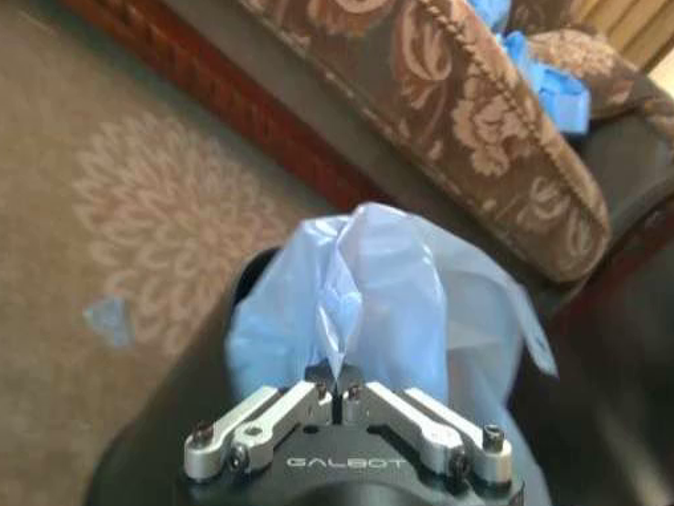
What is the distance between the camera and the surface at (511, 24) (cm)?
It's 143.5 cm away.
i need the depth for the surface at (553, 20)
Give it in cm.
Approximately 151.3 cm.
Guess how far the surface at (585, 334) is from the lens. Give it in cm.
Looks like 69.8 cm.
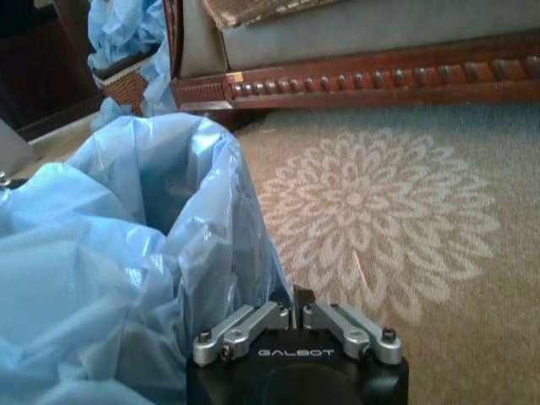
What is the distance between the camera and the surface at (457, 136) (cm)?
It's 57.9 cm away.
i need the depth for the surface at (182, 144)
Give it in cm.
Approximately 24.4 cm.
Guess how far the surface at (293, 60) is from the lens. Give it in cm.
Looks like 65.9 cm.
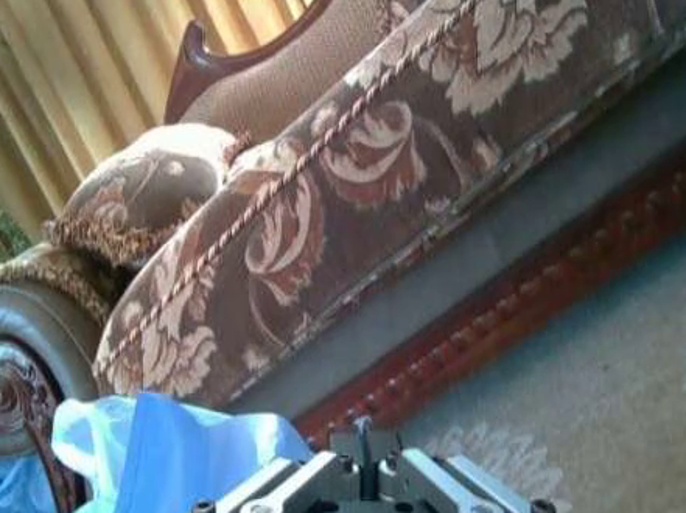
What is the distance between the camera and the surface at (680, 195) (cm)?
It's 74.0 cm away.
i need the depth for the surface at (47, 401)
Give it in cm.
Approximately 87.3 cm.
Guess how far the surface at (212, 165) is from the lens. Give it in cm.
Looks like 112.2 cm.
